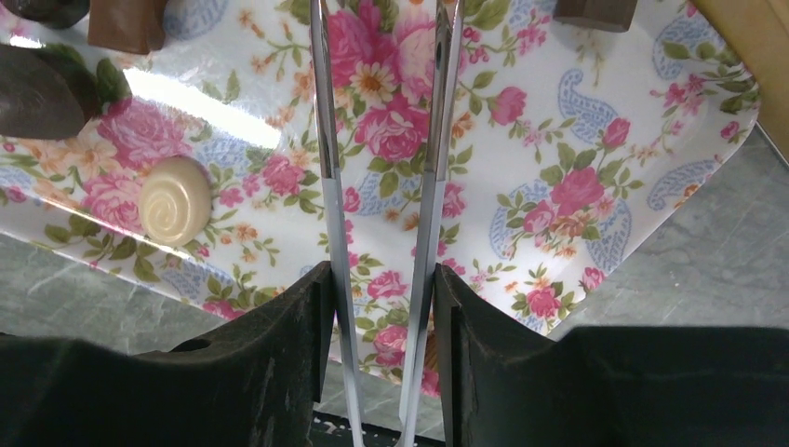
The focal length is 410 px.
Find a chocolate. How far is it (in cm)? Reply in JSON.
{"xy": [50, 102], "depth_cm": 13.2}
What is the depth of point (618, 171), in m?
0.190
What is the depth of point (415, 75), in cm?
15.8
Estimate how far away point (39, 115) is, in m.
0.133
